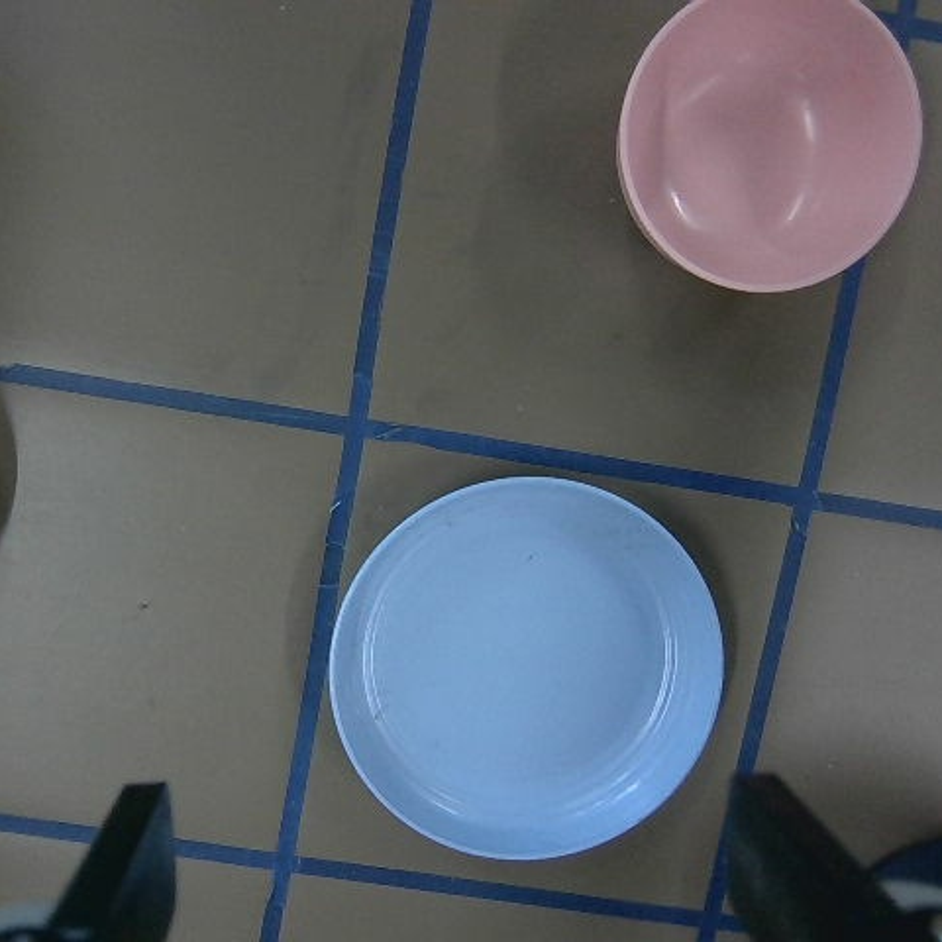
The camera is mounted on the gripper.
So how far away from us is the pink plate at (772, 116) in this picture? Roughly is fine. About 45 cm.
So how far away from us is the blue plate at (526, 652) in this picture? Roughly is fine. About 48 cm.
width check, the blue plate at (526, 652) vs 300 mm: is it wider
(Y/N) N.
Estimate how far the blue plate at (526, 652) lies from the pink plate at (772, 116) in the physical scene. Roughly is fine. About 30 cm.
